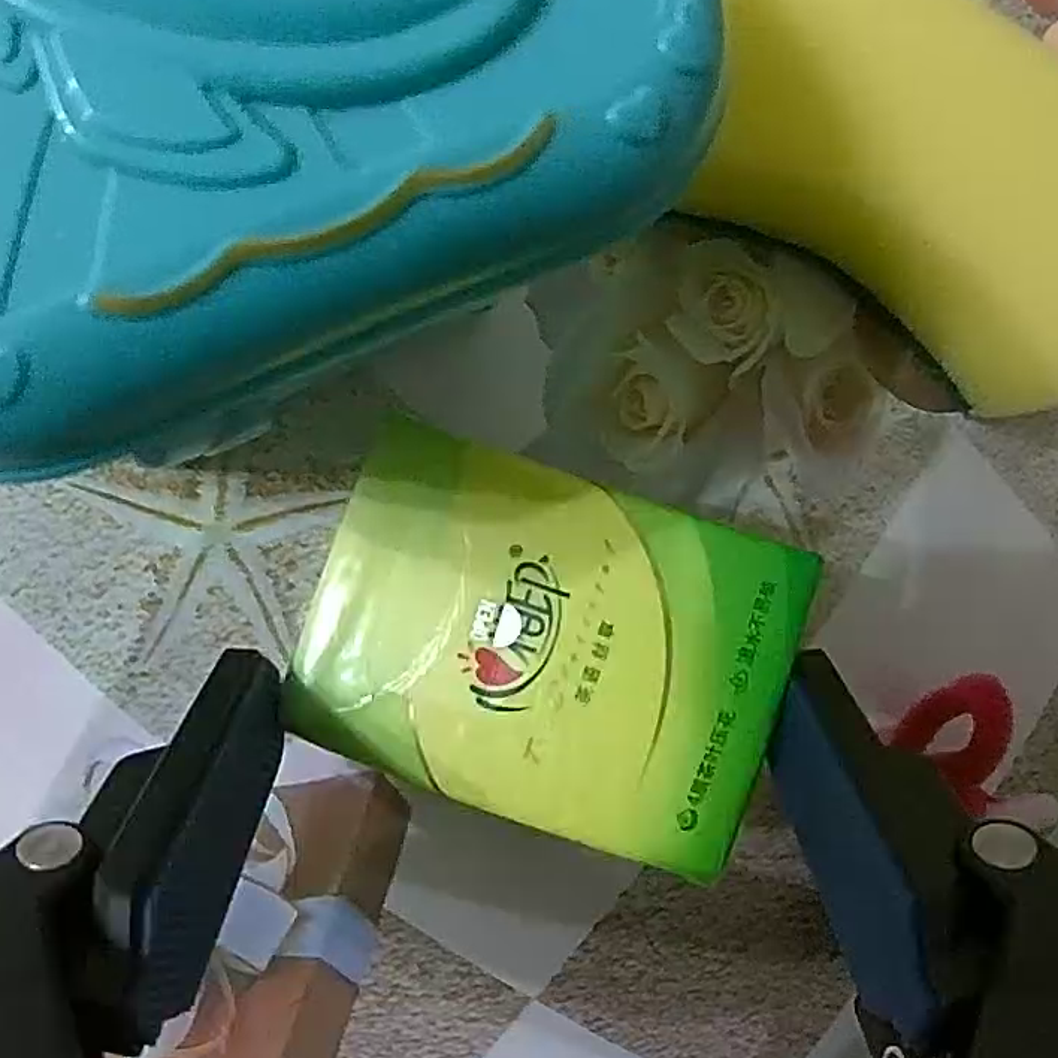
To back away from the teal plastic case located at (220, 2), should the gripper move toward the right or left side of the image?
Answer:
right
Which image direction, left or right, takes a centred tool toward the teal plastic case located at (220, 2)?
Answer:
left
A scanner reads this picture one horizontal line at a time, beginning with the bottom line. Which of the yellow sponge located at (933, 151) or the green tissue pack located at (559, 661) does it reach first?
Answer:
the green tissue pack
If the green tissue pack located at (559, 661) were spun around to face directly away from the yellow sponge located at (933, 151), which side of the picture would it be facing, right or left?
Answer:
left
